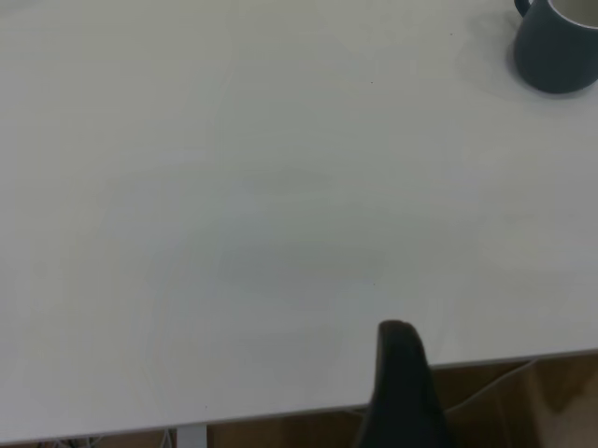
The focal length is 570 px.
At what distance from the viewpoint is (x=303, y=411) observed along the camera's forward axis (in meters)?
0.440

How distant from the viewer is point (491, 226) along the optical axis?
507 mm

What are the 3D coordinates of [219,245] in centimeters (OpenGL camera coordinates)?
(-7.5, -1.3, -49.9)

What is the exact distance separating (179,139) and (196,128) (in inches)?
0.79

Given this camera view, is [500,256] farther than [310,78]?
No

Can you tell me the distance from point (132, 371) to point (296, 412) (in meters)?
0.133

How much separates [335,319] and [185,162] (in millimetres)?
206

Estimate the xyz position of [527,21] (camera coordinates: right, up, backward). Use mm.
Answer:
(211, 200, -549)

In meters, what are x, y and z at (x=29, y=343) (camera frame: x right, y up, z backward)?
(-0.221, -0.090, -0.463)

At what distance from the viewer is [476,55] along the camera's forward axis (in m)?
0.594

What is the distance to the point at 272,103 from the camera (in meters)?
0.567

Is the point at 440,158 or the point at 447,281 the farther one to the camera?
the point at 440,158

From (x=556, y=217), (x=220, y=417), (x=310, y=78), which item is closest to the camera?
(x=220, y=417)

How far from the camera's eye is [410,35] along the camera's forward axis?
60.6cm

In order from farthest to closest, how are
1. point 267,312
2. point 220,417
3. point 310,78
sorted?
1. point 310,78
2. point 267,312
3. point 220,417

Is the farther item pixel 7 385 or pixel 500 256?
pixel 500 256

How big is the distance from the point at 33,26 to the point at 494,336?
55.5cm

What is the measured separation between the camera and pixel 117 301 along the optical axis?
0.478m

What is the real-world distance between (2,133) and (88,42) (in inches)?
5.19

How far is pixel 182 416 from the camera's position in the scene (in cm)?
43.8

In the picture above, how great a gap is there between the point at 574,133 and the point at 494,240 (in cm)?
14.6

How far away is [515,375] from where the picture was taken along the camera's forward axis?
1.268 metres

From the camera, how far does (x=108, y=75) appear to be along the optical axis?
58.3 centimetres
